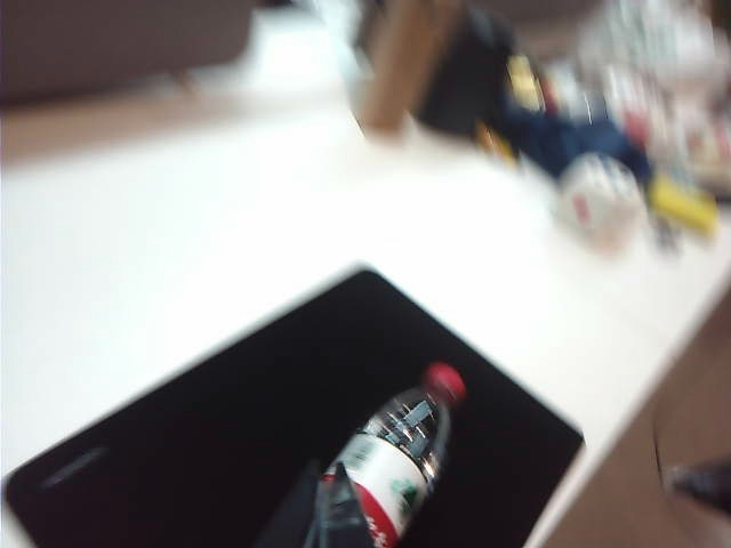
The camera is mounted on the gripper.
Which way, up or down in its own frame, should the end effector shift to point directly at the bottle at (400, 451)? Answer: down
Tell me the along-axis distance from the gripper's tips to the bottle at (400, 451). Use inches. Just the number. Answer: 7.2
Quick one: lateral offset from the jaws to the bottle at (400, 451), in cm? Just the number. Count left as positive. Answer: -2.4
